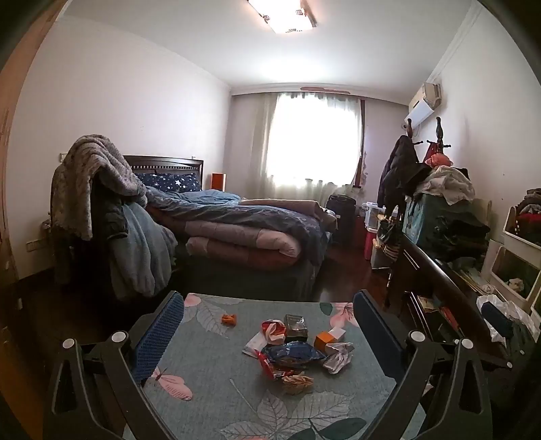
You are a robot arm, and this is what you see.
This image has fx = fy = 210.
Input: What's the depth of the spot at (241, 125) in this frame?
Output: 354.4 centimetres.
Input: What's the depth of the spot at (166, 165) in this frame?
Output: 247.3 centimetres.
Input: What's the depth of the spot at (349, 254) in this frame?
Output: 271.8 centimetres.
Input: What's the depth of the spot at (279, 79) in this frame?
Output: 296.1 centimetres.
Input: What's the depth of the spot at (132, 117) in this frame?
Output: 177.9 centimetres.
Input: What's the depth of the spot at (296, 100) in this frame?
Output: 315.0 centimetres.
